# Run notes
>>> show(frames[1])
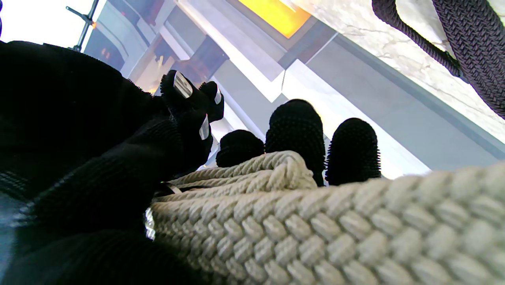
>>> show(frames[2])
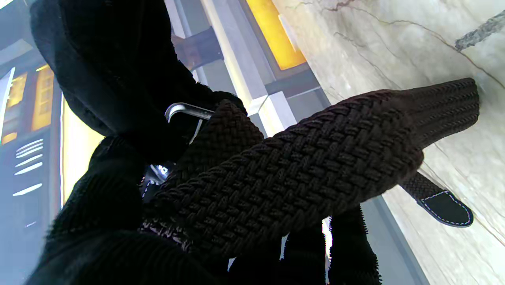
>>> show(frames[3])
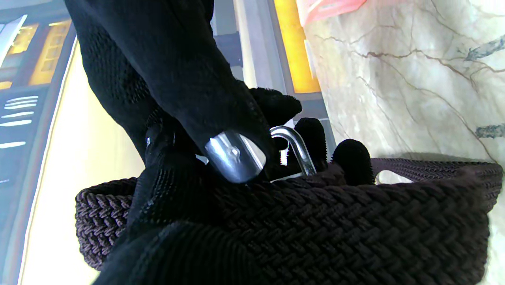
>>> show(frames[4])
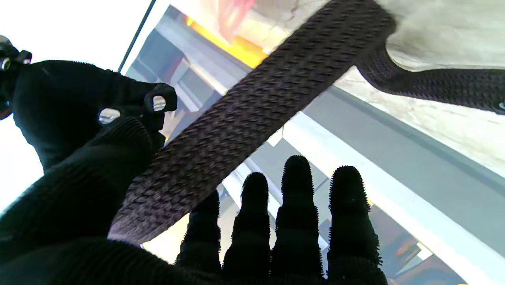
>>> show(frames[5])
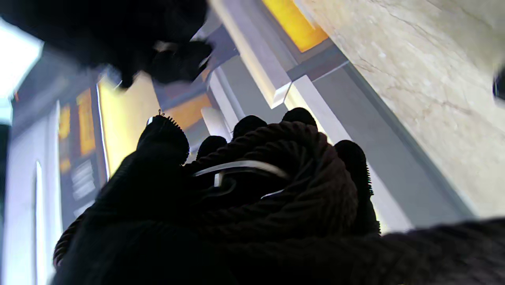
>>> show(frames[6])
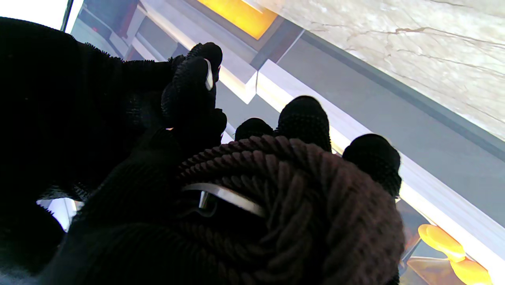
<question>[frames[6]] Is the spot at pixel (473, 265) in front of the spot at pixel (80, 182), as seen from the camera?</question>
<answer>no</answer>
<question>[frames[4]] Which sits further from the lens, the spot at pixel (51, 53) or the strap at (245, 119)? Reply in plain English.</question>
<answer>The farther one is the spot at pixel (51, 53).</answer>
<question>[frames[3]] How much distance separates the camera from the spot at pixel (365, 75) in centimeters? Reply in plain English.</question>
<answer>Close to 30.9 cm.</answer>
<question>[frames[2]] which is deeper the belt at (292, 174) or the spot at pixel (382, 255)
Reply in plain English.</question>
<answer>The spot at pixel (382, 255) sits farther back.</answer>
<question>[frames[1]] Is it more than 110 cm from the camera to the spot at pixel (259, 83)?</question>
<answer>no</answer>
